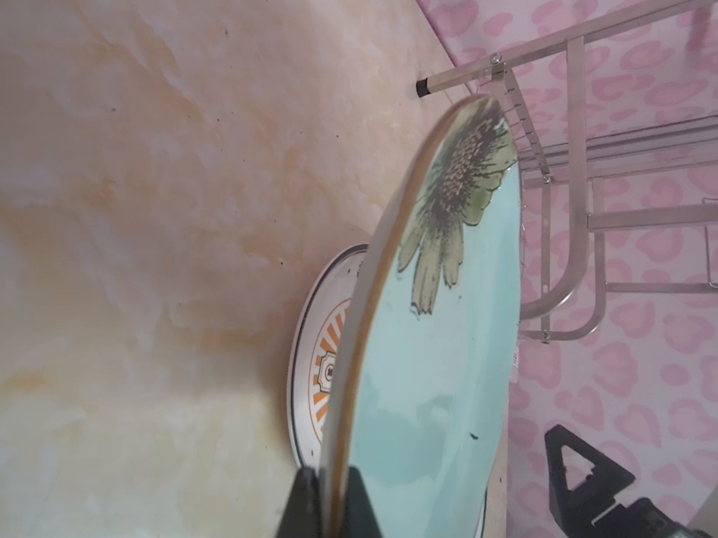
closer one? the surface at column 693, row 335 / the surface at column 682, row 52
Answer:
the surface at column 682, row 52
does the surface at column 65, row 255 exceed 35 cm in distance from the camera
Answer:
no
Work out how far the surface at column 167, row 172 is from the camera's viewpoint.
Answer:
18 cm
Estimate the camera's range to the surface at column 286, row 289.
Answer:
25 cm
